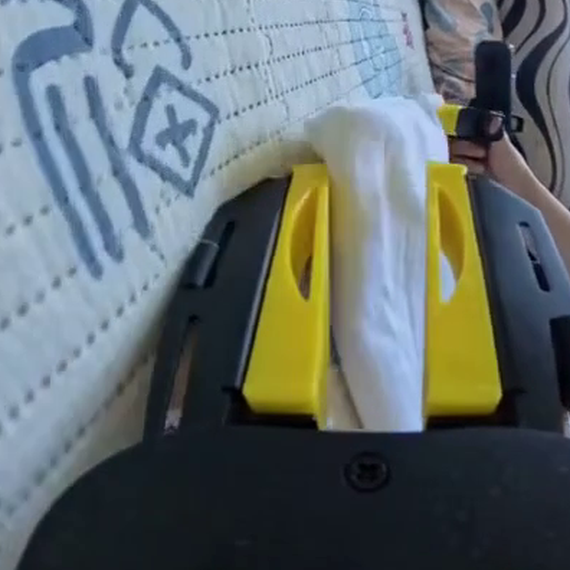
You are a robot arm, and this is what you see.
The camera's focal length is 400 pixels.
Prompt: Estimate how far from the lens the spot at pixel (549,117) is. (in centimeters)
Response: The spot at pixel (549,117) sits about 51.9 cm away.

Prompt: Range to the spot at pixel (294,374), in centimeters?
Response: Close to 7.5 cm.

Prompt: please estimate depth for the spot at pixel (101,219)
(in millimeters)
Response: It's roughly 77 mm from the lens.

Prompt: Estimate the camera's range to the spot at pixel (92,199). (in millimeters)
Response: I'd estimate 75 mm.

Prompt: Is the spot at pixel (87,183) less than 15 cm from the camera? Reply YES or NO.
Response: YES

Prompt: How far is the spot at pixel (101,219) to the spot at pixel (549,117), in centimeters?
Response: Roughly 68.6 cm in a straight line.

